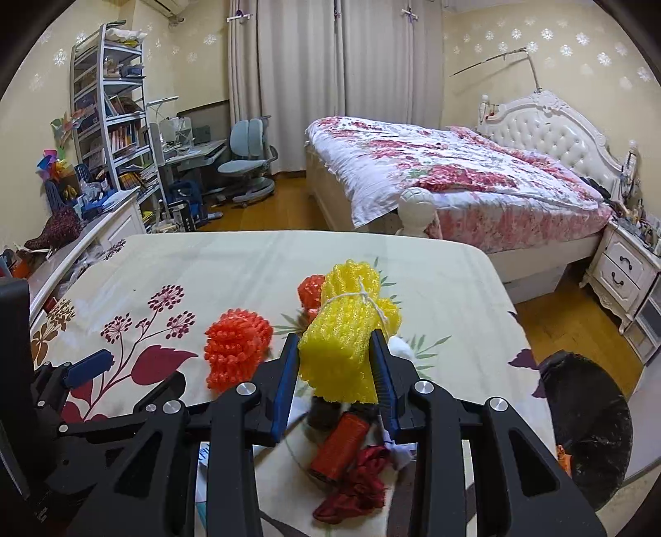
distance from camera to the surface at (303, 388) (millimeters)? Estimated at 197 millimeters.
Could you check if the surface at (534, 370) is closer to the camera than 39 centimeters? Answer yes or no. yes
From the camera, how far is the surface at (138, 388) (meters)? Around 0.181 meters.
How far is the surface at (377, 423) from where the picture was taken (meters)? The depth is 0.158 meters.
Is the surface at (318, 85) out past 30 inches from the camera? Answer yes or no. yes
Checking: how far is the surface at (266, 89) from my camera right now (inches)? I'd estimate 81.1 inches.
